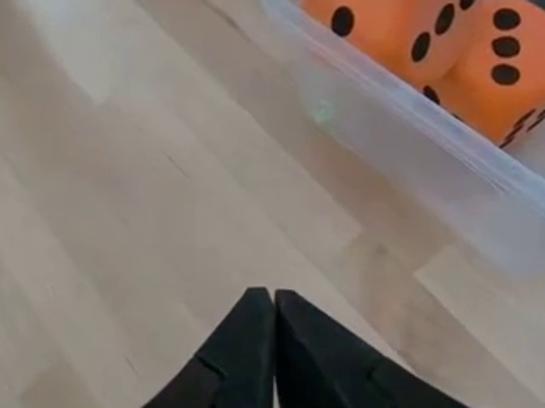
**How much further from the lens than pixel (x=330, y=325) is pixel (x=184, y=154) in centimetres?**
36.0 cm.

**Can you tell if pixel (x=177, y=114) is more than 91 cm away from the camera? Answer yes or no.**
No.

**how far away is pixel (x=99, y=150) from the camera in this shot
[centimetres]**
45.5 cm.

**Depth of pixel (x=187, y=89) from the viewer in centimetres?**
47.1 cm.

**How far is pixel (x=372, y=215) from me, looking through this camera in centimetres?**
41.7 cm.

**Tell me the distance between the camera and pixel (x=217, y=25). [centimetres]**
49.4 cm.

